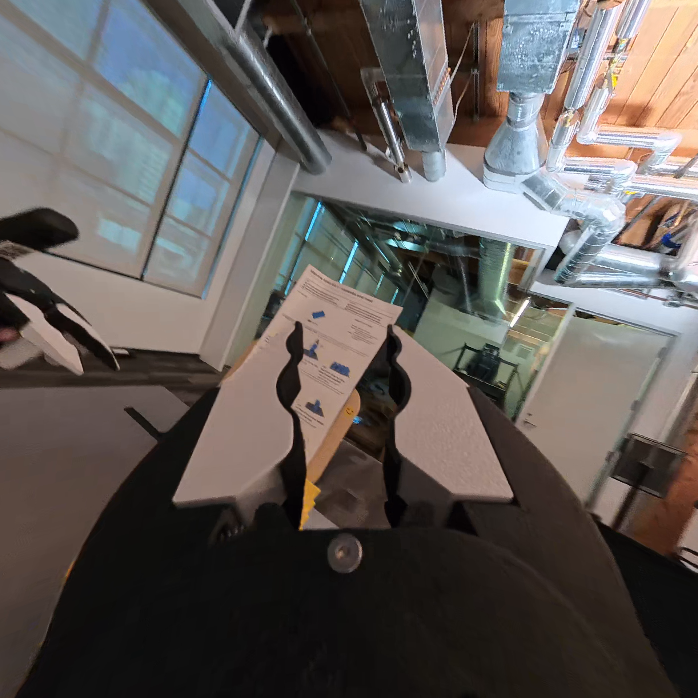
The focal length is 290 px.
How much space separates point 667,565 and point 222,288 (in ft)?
13.216

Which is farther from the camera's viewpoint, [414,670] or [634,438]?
[634,438]

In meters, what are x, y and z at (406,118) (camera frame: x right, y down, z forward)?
(0.431, -1.724, 2.189)

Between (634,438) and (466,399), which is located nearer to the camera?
(466,399)

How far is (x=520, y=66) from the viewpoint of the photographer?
1.599 meters

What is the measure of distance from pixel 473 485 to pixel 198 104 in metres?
3.908

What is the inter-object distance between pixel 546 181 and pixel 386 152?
4.858 ft

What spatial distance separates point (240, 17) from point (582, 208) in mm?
2762

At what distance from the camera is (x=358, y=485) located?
2.372 m

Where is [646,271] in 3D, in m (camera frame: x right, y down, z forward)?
(2.686, -0.705, 2.647)

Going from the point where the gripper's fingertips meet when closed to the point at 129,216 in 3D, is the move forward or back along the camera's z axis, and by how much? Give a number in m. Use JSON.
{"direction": "forward", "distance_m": 2.530}

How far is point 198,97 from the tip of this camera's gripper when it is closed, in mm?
3822

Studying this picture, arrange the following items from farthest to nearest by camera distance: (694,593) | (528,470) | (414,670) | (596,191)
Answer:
1. (596,191)
2. (694,593)
3. (528,470)
4. (414,670)

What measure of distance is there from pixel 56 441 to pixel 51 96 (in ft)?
9.344

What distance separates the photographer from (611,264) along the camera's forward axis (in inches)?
108.05

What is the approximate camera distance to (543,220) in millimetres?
2471

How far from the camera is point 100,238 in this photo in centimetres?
255.9

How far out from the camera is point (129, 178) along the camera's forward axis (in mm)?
2578

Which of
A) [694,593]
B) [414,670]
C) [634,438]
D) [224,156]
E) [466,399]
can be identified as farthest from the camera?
[224,156]

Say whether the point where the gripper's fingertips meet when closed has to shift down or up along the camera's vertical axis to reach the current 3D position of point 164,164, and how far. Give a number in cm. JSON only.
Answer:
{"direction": "up", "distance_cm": 172.6}

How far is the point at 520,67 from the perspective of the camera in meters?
1.605

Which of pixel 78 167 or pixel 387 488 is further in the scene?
pixel 78 167

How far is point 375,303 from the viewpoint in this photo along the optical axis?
71.4 centimetres

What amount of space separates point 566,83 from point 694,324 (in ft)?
8.842

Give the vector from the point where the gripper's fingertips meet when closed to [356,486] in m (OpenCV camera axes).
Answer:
(0.064, 1.111, 2.184)

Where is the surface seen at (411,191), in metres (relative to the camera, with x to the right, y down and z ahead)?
(0.635, -1.600, 2.967)

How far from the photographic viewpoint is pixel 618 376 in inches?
129.23
